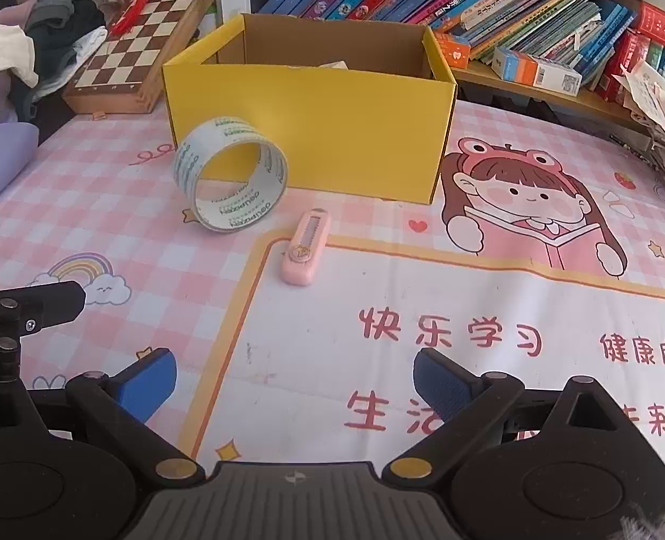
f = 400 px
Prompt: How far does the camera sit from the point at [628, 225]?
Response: 36.6 centimetres

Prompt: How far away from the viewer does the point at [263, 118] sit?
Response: 30.8 centimetres

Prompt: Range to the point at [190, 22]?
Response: 49.2 centimetres

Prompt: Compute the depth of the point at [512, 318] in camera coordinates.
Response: 27.3 centimetres

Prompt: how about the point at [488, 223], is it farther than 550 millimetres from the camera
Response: no

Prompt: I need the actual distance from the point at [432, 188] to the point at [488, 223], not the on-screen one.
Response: 6.2 centimetres

